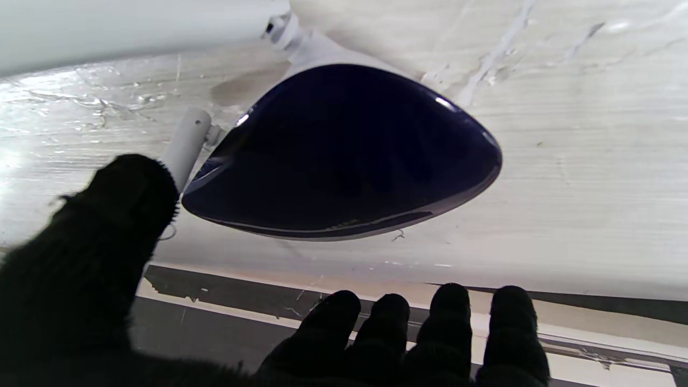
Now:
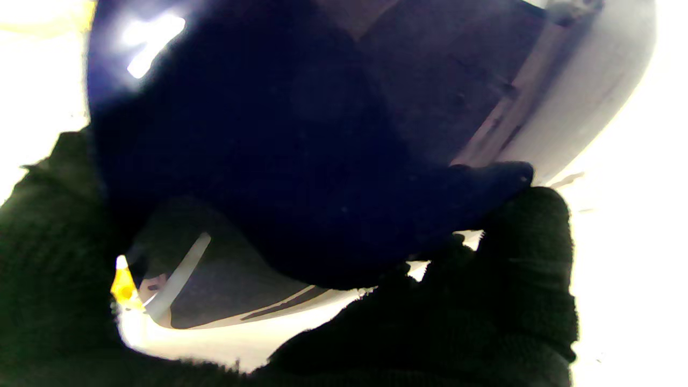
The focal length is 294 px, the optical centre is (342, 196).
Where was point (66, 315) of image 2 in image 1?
on the gripper
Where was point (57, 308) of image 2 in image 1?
on the gripper
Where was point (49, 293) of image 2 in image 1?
on the gripper
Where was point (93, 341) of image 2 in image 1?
on the gripper
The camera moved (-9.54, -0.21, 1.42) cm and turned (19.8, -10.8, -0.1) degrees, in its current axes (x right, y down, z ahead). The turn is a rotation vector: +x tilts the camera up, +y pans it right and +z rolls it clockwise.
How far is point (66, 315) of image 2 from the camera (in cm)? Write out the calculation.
Match in image 1: it moves with the camera, so can't triangulate
Depth: about 5.2 cm
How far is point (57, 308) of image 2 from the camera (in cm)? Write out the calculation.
Match in image 1: it moves with the camera, so can't triangulate
Depth: about 5.2 cm
